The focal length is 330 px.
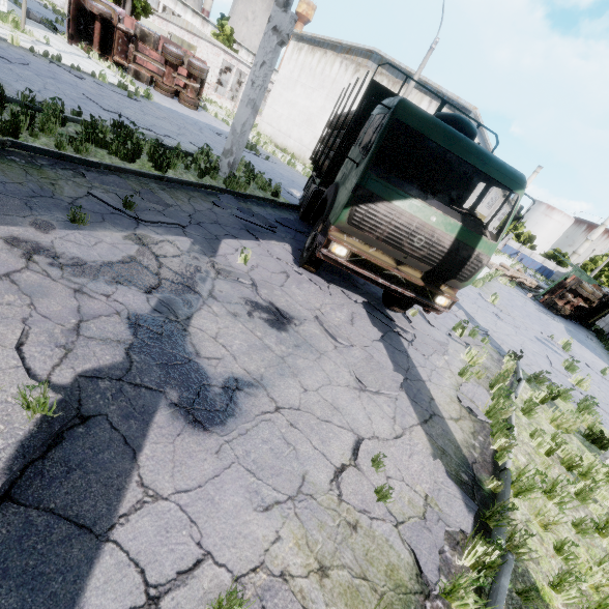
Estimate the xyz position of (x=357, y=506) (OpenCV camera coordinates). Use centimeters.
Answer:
(50, 193, 312)

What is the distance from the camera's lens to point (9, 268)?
3.48 meters

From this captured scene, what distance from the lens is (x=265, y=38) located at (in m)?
9.89

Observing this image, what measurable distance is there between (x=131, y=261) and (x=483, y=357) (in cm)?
752

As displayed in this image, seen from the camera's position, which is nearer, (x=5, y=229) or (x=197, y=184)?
(x=5, y=229)

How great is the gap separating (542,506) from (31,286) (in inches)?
258

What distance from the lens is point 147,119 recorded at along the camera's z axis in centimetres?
1340

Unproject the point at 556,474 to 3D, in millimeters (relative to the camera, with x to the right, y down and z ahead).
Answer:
(4138, 2811, 5505)

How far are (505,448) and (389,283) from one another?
3.21 metres

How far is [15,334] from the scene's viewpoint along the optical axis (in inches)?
111

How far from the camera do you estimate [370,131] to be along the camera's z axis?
7208mm

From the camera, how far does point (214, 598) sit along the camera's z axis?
1874 mm

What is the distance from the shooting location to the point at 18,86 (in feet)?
29.1

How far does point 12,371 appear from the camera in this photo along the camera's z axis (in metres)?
2.53

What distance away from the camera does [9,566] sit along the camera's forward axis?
5.54ft

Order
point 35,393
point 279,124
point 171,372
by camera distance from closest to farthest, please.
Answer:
1. point 35,393
2. point 171,372
3. point 279,124

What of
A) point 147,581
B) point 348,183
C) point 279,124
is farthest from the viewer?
point 279,124

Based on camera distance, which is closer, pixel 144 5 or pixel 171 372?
pixel 171 372

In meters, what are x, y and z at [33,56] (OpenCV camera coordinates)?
(-10.66, -9.73, 12.99)

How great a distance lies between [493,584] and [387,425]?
180cm

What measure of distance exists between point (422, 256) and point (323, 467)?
164 inches

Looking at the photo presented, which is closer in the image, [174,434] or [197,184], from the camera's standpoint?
[174,434]

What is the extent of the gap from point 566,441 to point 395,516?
5698mm
